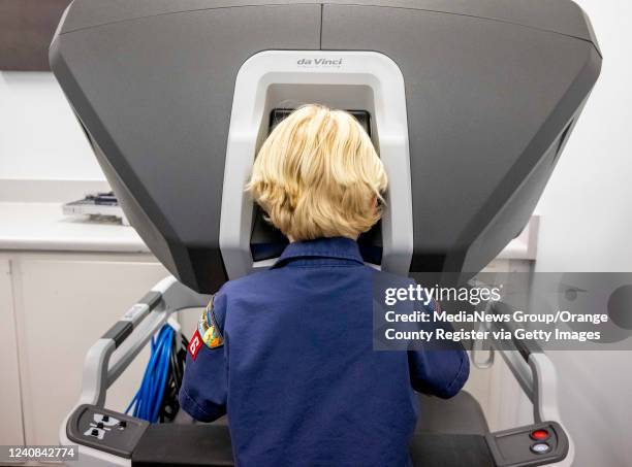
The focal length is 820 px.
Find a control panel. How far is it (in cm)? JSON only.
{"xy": [105, 430], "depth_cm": 140.8}
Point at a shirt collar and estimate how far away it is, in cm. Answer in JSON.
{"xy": [322, 249], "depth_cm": 139.0}
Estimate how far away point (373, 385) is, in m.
1.345
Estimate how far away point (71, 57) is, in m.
1.383
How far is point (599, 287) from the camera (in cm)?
189.3
